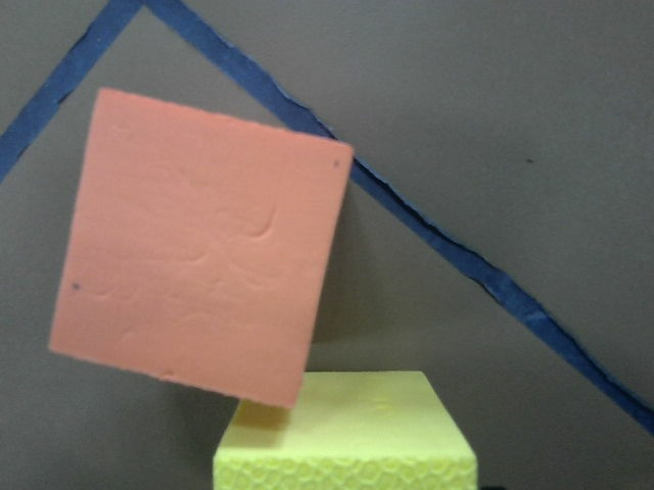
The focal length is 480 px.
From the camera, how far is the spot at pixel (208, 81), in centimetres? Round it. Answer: 17 centimetres.
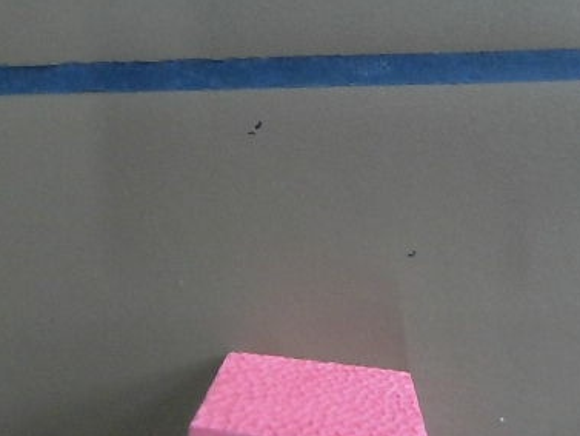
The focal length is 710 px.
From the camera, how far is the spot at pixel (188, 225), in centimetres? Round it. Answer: 24 centimetres.
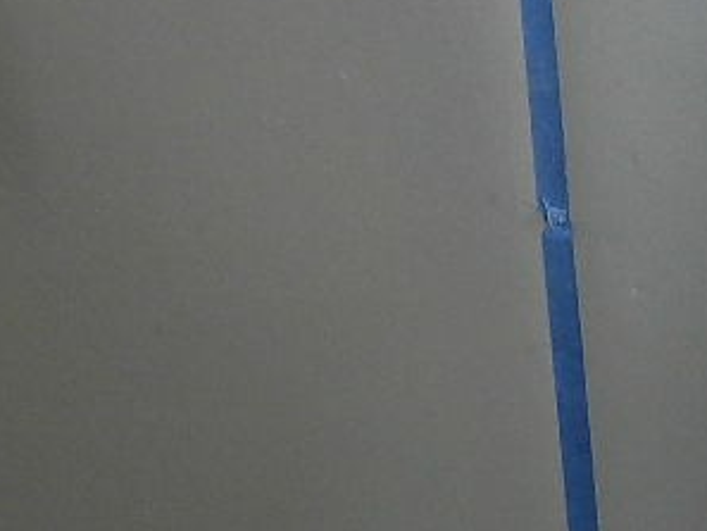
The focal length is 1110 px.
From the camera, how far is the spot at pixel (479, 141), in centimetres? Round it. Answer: 34 centimetres.
